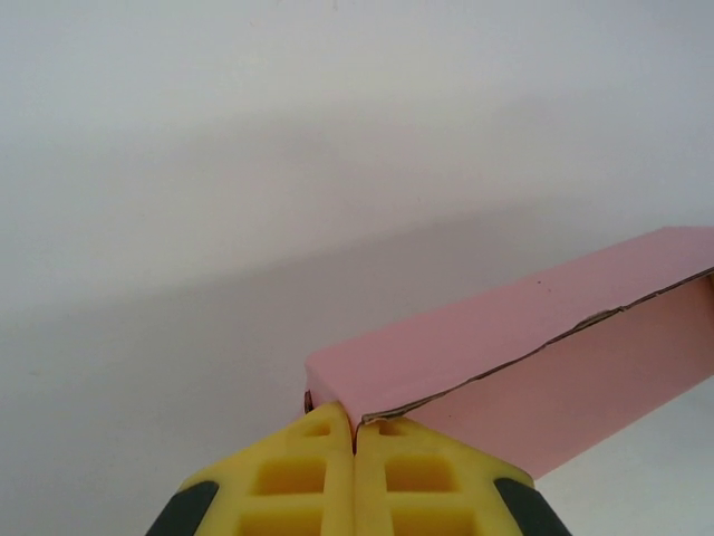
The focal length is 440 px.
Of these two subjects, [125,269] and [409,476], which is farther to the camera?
[125,269]

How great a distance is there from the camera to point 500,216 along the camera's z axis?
10.23 inches

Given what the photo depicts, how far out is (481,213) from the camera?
0.258 m

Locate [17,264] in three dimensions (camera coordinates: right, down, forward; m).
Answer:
(-0.153, -0.002, 0.198)

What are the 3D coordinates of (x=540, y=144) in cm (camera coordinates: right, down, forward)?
(12.5, -8.2, 29.1)

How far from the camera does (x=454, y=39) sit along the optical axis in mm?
317

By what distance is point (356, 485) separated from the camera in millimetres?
62

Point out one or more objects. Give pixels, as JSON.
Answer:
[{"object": "paper box", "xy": [524, 336]}]

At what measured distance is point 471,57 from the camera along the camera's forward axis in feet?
1.025

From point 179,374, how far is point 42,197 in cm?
11.3

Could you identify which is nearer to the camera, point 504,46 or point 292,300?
point 292,300

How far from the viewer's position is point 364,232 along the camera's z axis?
238 millimetres

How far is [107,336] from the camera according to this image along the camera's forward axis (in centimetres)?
19.2

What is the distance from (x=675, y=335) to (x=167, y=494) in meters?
0.226

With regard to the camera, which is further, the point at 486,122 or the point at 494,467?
the point at 486,122

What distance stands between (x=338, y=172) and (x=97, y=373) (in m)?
0.156

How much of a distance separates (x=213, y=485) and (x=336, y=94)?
0.834 feet

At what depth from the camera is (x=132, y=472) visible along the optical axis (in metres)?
0.174
